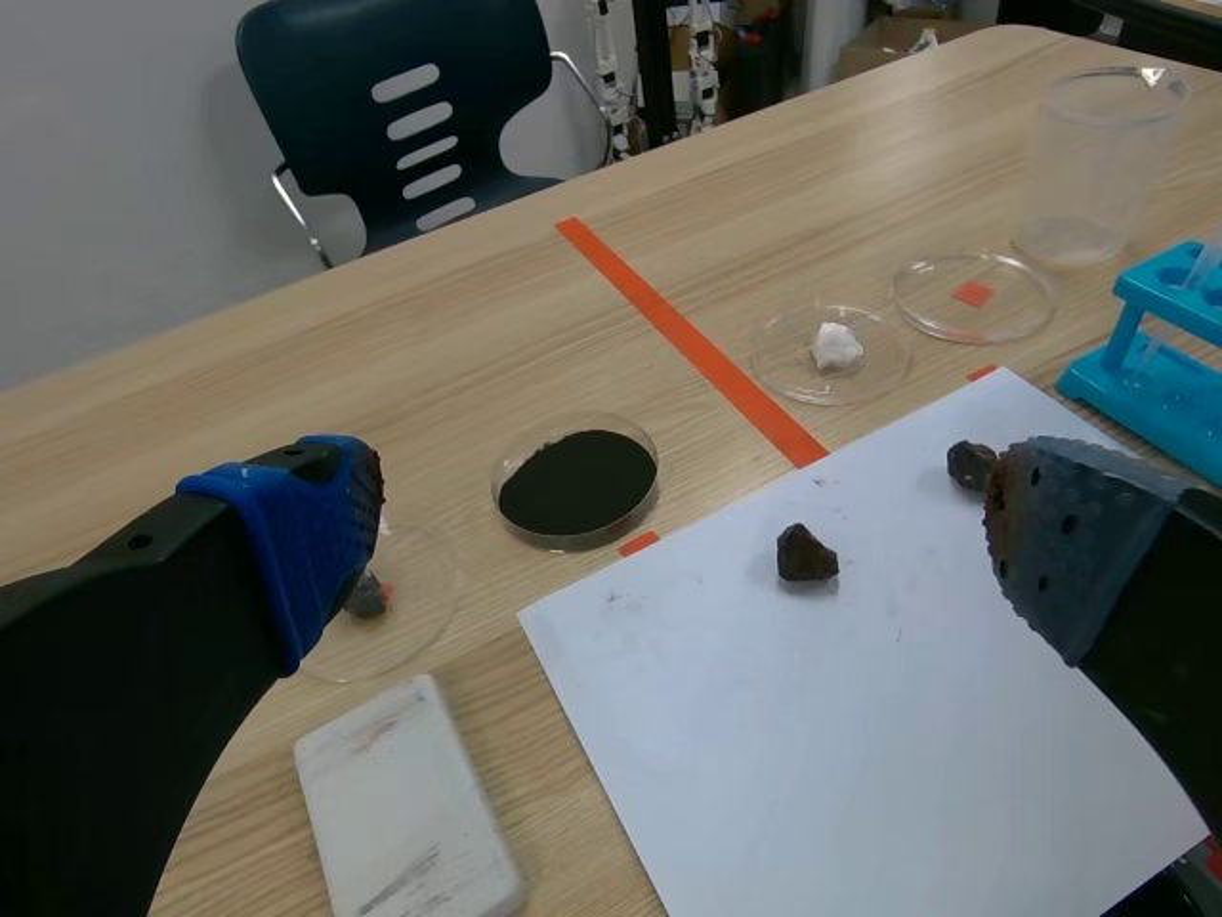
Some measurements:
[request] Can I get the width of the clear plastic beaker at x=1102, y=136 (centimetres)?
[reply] ~7.1 cm
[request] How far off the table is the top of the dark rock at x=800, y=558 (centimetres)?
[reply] ~2.0 cm
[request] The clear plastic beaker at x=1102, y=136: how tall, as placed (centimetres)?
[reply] ~8.7 cm
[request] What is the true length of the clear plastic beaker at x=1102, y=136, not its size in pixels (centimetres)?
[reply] ~12.6 cm
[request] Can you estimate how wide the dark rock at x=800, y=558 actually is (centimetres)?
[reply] ~2.4 cm
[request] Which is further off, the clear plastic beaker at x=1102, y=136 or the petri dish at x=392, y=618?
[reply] the clear plastic beaker
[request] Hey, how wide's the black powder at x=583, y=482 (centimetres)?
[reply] ~8.1 cm
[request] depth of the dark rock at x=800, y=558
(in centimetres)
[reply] ~32.5 cm
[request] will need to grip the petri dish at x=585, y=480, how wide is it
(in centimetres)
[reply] ~9.0 cm
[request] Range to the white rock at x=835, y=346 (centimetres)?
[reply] ~42.4 cm
